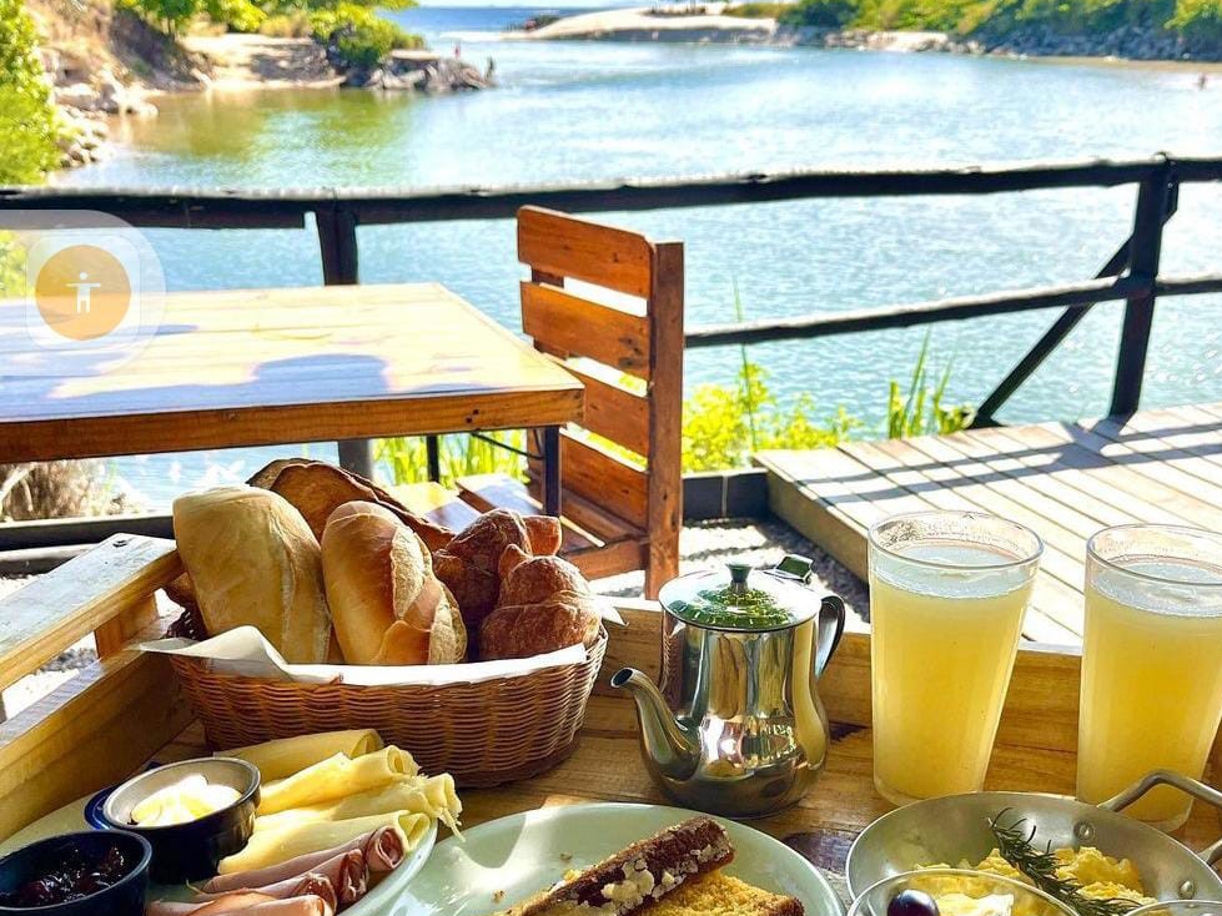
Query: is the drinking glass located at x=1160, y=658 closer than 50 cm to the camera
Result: no
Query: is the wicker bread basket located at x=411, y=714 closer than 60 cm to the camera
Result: no
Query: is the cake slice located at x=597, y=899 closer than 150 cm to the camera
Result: yes
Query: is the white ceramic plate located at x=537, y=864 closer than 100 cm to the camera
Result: yes
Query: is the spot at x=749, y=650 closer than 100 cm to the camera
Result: yes
